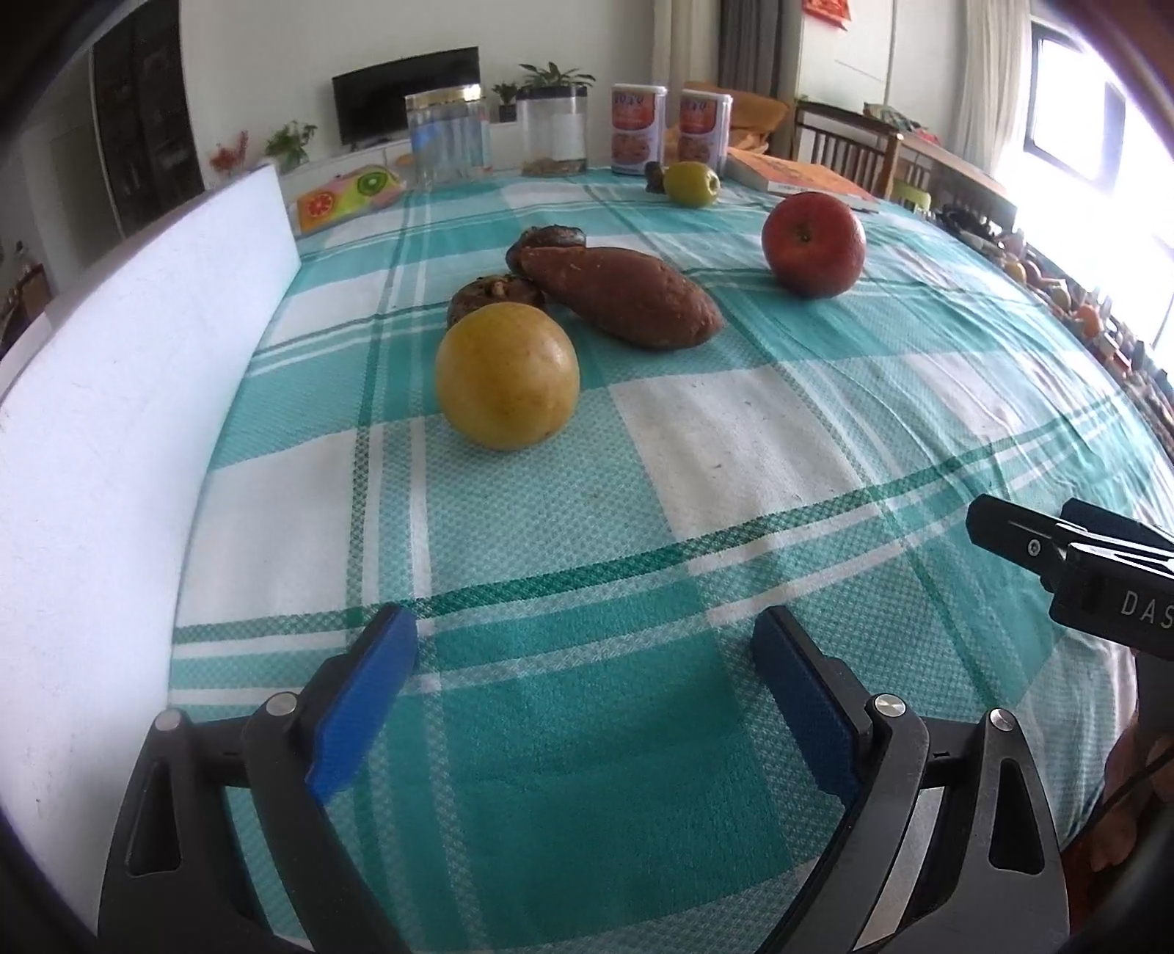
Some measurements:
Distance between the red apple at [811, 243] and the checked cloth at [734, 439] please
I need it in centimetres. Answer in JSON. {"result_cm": 15.2}
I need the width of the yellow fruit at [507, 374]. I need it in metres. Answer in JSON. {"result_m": 0.046}
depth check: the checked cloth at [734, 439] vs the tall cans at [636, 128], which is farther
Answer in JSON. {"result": "tall cans"}
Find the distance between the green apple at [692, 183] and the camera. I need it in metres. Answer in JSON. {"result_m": 0.332}
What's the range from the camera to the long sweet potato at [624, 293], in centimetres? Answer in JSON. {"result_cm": 17.6}
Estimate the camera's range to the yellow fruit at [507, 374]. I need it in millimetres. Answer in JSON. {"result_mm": 129}
